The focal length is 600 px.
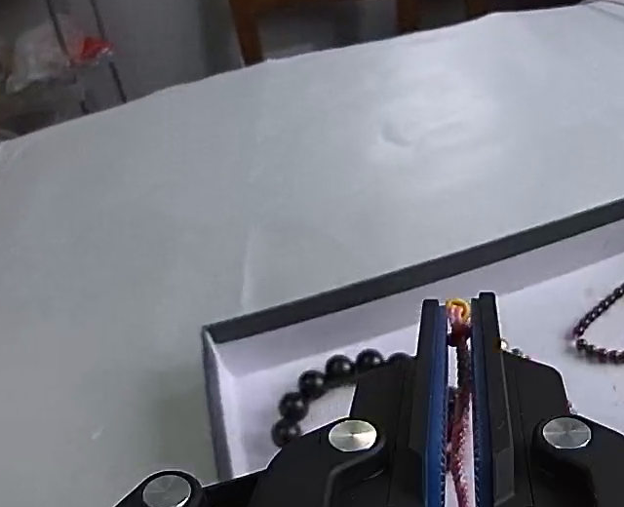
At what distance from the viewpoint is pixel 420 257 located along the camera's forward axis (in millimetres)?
346

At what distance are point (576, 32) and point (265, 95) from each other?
0.307 m

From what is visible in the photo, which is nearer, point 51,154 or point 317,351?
point 317,351

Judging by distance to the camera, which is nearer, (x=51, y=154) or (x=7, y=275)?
(x=7, y=275)

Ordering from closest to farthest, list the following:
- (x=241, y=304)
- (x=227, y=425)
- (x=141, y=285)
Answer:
1. (x=227, y=425)
2. (x=241, y=304)
3. (x=141, y=285)

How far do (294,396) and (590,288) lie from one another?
16.4 cm

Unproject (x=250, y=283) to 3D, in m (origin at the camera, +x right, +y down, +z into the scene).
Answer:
(-0.037, 0.018, 0.360)

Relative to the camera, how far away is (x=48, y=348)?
0.352m

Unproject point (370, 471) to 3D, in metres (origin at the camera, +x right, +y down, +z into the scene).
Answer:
(0.006, 0.029, 0.076)

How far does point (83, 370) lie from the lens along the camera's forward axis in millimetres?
335

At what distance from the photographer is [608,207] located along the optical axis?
28.7 cm

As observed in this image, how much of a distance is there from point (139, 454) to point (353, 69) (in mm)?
385

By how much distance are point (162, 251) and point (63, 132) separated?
242mm

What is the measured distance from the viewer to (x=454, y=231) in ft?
1.171

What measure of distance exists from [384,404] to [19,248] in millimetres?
418

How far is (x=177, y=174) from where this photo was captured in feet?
1.506

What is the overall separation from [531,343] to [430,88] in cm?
27.3

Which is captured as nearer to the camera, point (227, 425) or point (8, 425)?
point (227, 425)

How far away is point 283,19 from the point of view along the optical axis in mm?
1215

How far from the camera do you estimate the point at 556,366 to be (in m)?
0.270

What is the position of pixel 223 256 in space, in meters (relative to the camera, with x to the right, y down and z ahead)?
(-0.057, 0.003, 0.382)

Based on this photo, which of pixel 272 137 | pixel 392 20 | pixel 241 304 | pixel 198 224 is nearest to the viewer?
pixel 241 304

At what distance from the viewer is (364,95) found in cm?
49.5
